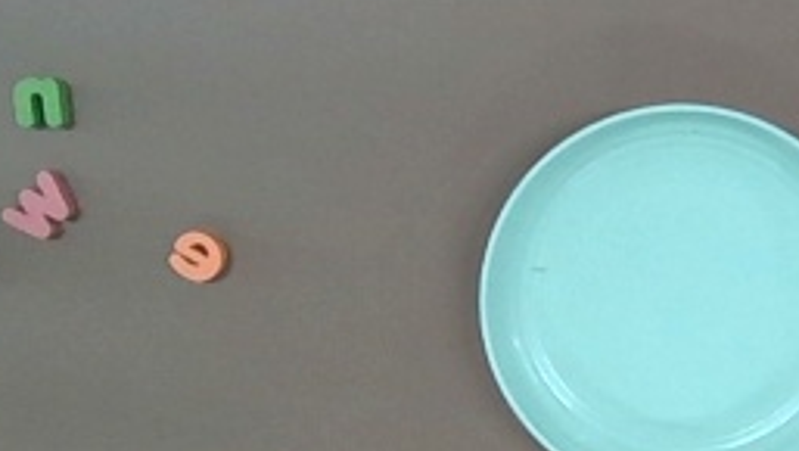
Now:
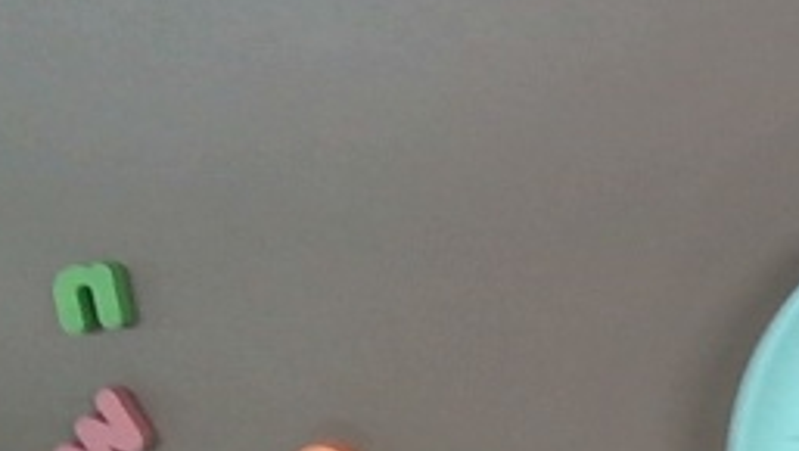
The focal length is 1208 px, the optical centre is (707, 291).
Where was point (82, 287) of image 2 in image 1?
[35, 94]
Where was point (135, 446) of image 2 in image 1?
[62, 215]
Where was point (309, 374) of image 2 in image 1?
[195, 179]
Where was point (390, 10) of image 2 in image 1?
out of view
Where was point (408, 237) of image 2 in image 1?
[277, 89]
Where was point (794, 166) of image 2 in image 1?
[555, 74]
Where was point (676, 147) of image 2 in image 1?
[473, 50]
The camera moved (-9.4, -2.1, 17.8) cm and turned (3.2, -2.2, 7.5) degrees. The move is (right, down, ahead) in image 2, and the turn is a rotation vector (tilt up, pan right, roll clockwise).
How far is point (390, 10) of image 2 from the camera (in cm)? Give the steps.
In image 1: out of view, so can't triangulate
Depth ≈ 41.8 cm
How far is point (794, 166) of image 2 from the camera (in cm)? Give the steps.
In image 1: (555, 74)
Lens distortion: small
Without the rotation = (555, 74) rotated by (-3.2, 2.2, -7.5) degrees = (581, 162)
Disparity in x = 581 − 794 = -213 px
Pixels from centre = 581 − 707 = -126 px
Depth = (focal length × move right − pixels from centre × move ahead) / disparity = (1208 × (-9.4) − (-126) × 17.8) / (-213) = (-11355.2 − (-2242.8)) / (-213) = -9112.4 / (-213) = 42.8 cm
